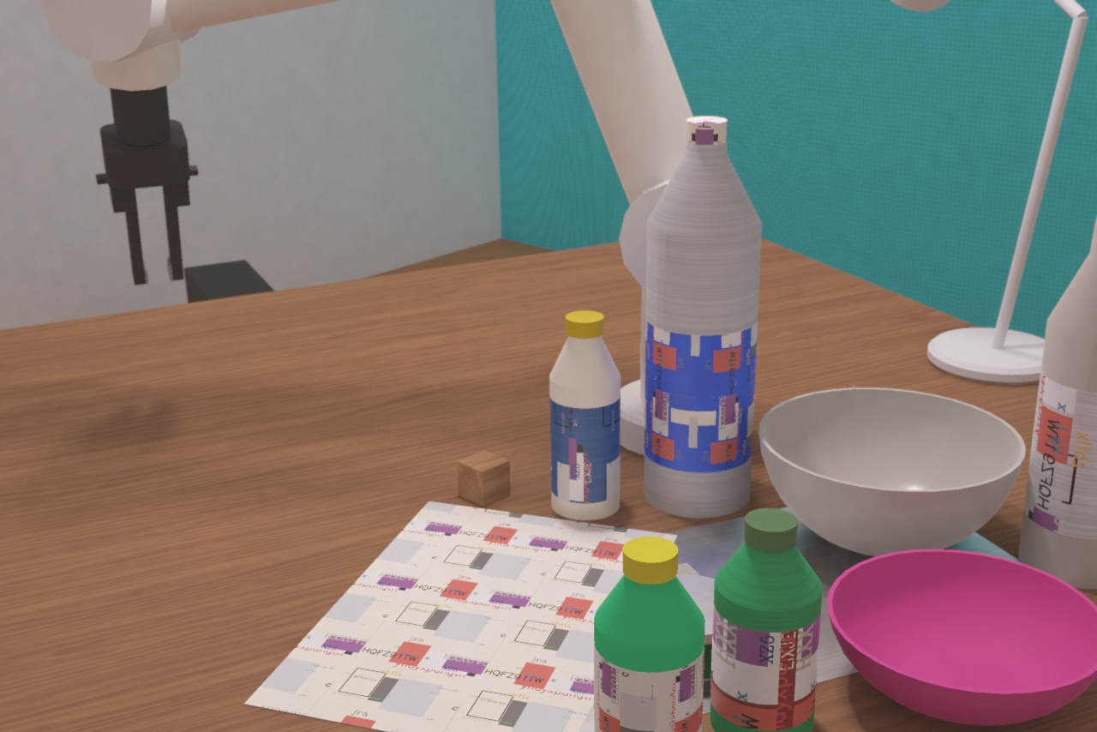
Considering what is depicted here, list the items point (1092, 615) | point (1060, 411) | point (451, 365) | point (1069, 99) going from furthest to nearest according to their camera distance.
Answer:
1. point (1069, 99)
2. point (451, 365)
3. point (1060, 411)
4. point (1092, 615)

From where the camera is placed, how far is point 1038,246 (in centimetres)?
369.2

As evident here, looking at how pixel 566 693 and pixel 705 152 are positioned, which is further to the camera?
pixel 705 152

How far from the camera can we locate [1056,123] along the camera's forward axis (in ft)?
4.10

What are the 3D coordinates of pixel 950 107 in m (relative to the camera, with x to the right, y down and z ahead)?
(1.139, -0.731, 3.755)

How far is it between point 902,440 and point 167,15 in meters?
0.70

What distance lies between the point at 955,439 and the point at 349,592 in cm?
49.6

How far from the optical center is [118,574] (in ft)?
3.26

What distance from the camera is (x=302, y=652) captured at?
2.914 feet

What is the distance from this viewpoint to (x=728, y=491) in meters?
1.06

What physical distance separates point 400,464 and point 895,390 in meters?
0.43

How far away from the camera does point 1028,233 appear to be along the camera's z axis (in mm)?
1306

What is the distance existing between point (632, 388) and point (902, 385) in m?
0.29

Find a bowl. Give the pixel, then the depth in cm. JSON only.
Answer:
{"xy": [966, 634], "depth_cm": 88.3}

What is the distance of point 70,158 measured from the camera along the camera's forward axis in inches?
147.52

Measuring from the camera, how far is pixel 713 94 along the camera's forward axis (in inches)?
168.91

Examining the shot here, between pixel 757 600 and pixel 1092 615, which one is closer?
pixel 757 600

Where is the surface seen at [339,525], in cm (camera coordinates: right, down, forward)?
(-16.7, 12.8, 106.1)
